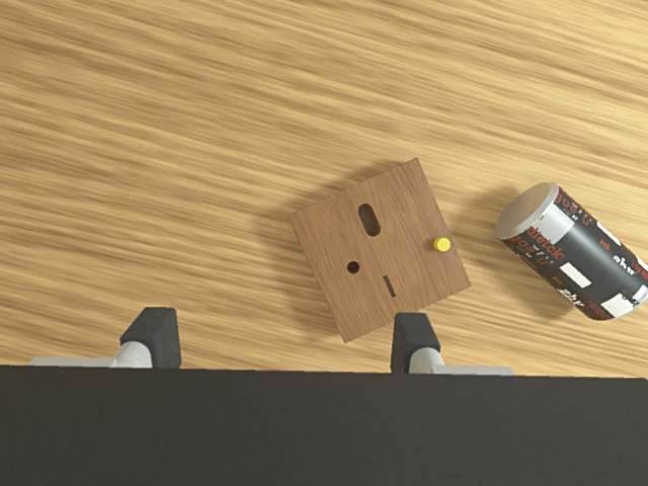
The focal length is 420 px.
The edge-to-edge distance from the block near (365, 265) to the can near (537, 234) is 4.0 centimeters.
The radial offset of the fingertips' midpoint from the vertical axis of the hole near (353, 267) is 4.8 centimeters.
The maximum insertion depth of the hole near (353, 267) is 2.2 centimeters.
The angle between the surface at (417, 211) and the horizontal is 0°.
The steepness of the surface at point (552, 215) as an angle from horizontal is 0°.
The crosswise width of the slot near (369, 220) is 1.3 centimeters.
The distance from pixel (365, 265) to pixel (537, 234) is 14.4 centimeters.
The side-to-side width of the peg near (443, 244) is 1.1 centimeters.
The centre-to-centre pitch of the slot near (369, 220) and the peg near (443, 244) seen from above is 6.7 centimeters.
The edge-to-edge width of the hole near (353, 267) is 1.1 centimeters.
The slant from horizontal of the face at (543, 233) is 26°.
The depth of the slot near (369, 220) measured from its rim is 2.2 centimeters.
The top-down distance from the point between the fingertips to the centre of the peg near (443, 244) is 12.6 centimeters.
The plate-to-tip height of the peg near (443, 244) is 1.0 centimeters.
